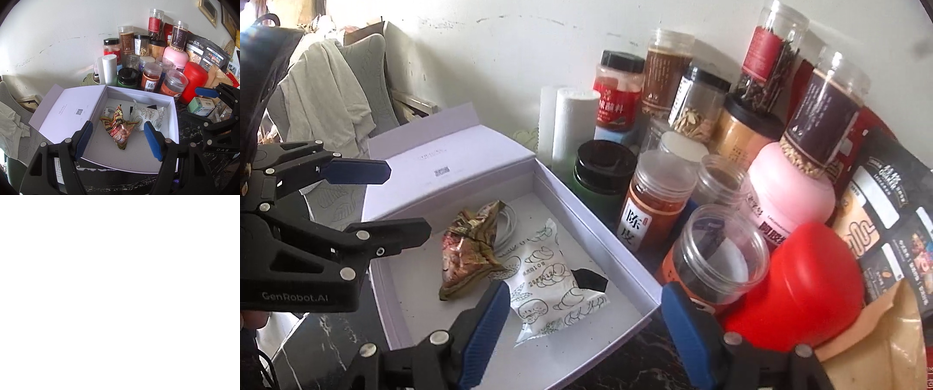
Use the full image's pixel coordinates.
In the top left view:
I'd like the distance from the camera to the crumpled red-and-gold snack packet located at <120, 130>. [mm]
228 millimeters

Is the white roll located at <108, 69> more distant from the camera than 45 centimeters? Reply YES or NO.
NO

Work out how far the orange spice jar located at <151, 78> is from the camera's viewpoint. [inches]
12.1 inches

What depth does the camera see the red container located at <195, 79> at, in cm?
25.7 centimeters

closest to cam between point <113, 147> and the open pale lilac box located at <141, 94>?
Point <113, 147>

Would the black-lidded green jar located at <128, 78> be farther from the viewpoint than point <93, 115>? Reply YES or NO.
YES

